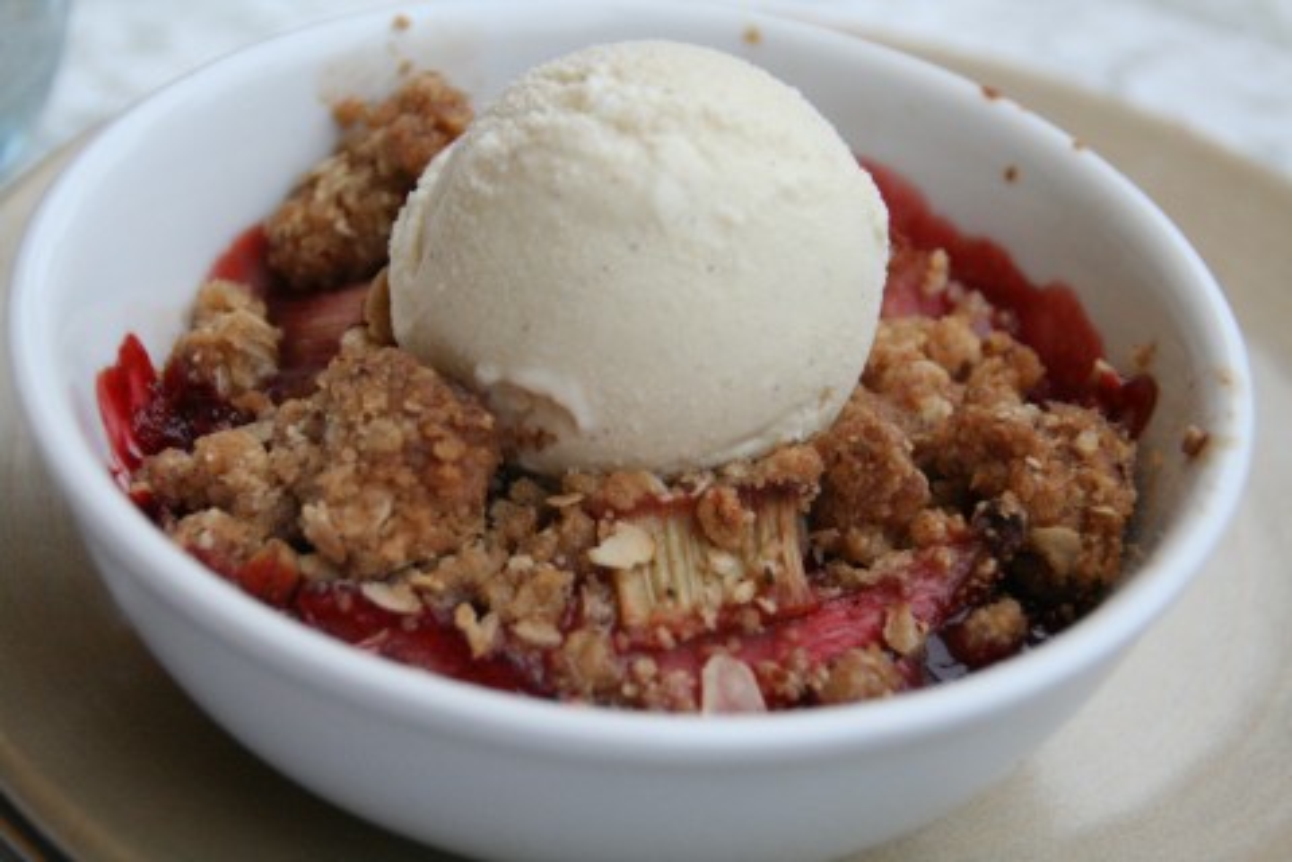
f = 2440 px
Hey, how wide's the scoop of vanilla ice cream at (x=647, y=262)? Give it in centimetres. Leave out the unit.
5.3

Is the scoop of vanilla ice cream at (x=647, y=262) or is the golden brown streusel at (x=364, y=184) the farther one from the camera?
golden brown streusel

Measure the golden brown streusel at (x=364, y=184) to the scoop of vanilla ice cream at (x=647, y=262), straight line. Give it in centimetres. Leave out the unit.
5.9

If you measured the golden brown streusel at (x=364, y=184) with a tape, what would you get along its longest side? Give it in centimetres. Leave out the unit.
3.2

